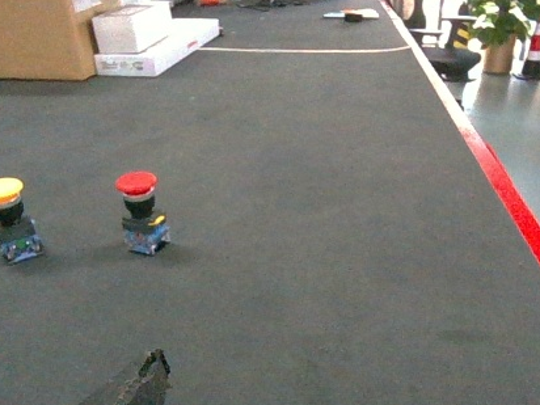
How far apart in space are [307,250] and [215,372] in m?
0.191

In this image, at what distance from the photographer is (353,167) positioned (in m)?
0.759

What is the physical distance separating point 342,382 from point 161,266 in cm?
23.1

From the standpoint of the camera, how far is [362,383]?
377mm

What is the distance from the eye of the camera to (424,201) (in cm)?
65.3

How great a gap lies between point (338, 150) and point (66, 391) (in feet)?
1.790

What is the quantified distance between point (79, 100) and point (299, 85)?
1.447ft

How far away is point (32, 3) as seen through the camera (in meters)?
1.160

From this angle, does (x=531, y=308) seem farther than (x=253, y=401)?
Yes

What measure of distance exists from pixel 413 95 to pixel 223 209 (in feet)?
1.966

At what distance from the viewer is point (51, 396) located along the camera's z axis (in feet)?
1.266

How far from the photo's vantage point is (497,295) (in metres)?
0.465

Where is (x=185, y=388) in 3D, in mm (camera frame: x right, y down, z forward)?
(-61, 136, 384)

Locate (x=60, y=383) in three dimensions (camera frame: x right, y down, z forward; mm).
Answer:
(-153, 134, 396)

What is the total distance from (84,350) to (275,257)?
200mm

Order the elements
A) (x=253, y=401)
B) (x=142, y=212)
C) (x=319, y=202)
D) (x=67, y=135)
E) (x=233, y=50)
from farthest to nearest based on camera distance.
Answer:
(x=233, y=50) → (x=67, y=135) → (x=319, y=202) → (x=142, y=212) → (x=253, y=401)

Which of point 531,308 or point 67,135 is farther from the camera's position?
point 67,135

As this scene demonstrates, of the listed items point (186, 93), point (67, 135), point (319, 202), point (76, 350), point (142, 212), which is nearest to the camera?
point (76, 350)

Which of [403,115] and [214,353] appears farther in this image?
[403,115]

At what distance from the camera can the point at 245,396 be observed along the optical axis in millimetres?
373

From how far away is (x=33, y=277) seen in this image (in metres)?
0.526

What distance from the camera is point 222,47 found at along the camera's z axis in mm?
1562

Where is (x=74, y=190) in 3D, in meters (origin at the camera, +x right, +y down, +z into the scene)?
(-0.248, -0.013, 0.710)
